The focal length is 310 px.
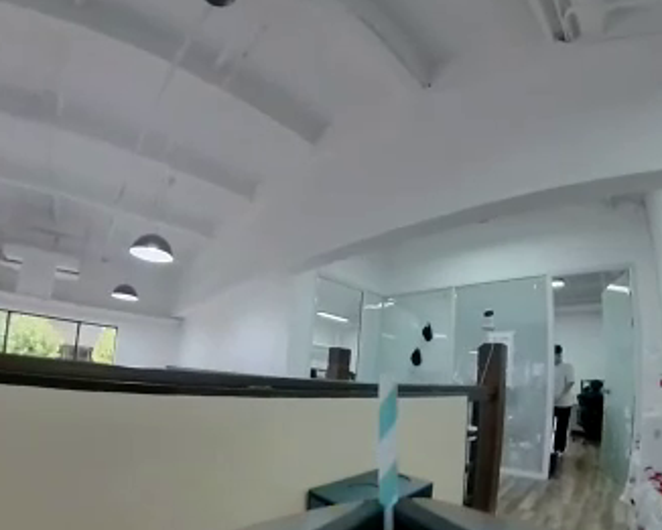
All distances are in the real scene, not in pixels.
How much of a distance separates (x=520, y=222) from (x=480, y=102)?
198.4 cm

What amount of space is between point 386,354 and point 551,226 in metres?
2.922

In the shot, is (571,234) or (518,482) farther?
(571,234)

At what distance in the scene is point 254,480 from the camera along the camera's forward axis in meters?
0.449

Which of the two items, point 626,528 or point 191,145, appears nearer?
point 626,528

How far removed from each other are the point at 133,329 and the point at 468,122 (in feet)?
18.556

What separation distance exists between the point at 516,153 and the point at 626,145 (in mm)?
678

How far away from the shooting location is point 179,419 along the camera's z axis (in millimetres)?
415

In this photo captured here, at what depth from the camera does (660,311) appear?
6.533 ft

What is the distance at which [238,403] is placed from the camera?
48.2 cm

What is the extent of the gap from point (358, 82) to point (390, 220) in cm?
160.2

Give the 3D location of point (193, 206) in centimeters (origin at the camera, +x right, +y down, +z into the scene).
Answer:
(-210.7, -95.8, 484.0)

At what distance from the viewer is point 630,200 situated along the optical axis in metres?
2.603

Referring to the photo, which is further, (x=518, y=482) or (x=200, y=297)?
(x=200, y=297)

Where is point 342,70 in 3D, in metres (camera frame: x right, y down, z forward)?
(0.051, -1.902, 2.933)

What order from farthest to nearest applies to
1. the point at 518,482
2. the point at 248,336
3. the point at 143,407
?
the point at 248,336, the point at 518,482, the point at 143,407

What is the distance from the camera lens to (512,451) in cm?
262.1

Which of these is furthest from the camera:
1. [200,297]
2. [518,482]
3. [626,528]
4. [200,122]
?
[200,297]

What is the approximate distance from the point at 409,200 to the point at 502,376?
1.491 m

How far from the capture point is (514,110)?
1.942m

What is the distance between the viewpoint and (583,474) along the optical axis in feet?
7.082

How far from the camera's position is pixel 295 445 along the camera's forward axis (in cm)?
52.2

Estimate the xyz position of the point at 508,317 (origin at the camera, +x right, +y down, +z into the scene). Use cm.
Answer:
(213.9, 55.8, 329.1)
